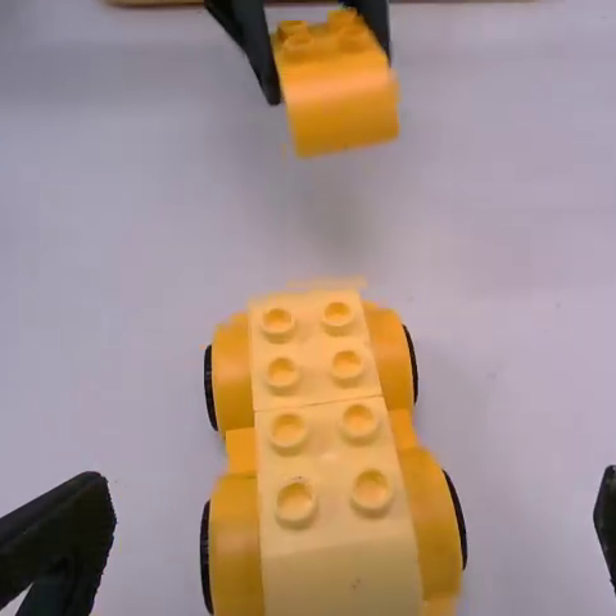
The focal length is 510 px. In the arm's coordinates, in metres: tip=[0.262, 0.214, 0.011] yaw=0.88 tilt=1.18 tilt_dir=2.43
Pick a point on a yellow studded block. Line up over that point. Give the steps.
Yellow studded block: at (338, 80)
Where the gripper would land: (350, 522)
Error right in the picture ≈ -0.005 m
Error up in the picture ≈ 0.110 m
Picture right, in the arm's axes = (cos(yaw), sin(yaw)) = (cos(0.88), sin(0.88)) = (0.637, 0.771)
Picture up, in the arm's axes = (-sin(yaw), cos(yaw)) = (-0.771, 0.637)
Move = error right · picture right + error up · picture up = -0.005 · (0.637, 0.771) + 0.110 · (-0.771, 0.637) = (-0.088, 0.066) m
Goal = tip + move = (0.262, 0.214) + (-0.088, 0.066) = (0.174, 0.280) m
Length of the move = √((-0.088)² + 0.066²) = 0.110 m
Already lined up (within 0.02 m)? 0.110 ≥ 0.02, so no
